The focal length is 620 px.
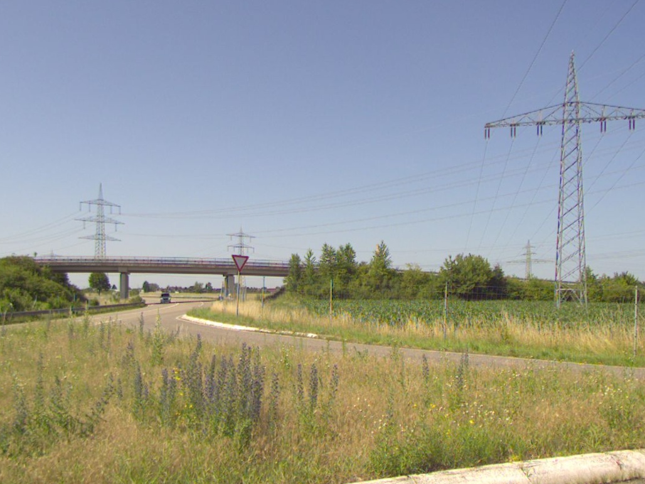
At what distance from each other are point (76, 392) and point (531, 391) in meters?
5.48

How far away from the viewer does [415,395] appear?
6.86 m

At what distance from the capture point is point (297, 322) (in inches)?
896

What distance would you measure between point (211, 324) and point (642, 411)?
2033 centimetres

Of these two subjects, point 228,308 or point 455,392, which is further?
point 228,308

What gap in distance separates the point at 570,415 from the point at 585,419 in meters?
0.18

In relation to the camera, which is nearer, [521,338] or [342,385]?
[342,385]

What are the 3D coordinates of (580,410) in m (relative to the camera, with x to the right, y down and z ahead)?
(2.45, 1.56, 6.02)

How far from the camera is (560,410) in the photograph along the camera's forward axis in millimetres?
6118

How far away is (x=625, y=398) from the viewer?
6422mm

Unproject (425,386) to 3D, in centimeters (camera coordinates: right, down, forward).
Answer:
(133, 182, 807)

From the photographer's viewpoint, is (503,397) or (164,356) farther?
(164,356)

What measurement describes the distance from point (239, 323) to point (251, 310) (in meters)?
3.31

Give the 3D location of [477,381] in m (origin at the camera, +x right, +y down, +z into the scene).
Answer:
(2.06, 1.81, 8.33)

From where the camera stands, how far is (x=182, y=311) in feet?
110

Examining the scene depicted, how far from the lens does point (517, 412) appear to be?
20.1 feet

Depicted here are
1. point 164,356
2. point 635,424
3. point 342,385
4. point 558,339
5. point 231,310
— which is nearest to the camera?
point 635,424

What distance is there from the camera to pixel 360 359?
10408 millimetres

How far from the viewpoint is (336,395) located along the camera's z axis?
6356 millimetres

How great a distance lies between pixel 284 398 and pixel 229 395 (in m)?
1.70

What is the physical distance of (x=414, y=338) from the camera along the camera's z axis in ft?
61.5

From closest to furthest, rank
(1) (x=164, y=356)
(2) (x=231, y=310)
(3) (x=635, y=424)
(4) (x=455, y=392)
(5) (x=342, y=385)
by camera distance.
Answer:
(3) (x=635, y=424) < (4) (x=455, y=392) < (5) (x=342, y=385) < (1) (x=164, y=356) < (2) (x=231, y=310)

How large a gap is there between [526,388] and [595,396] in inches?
57.0
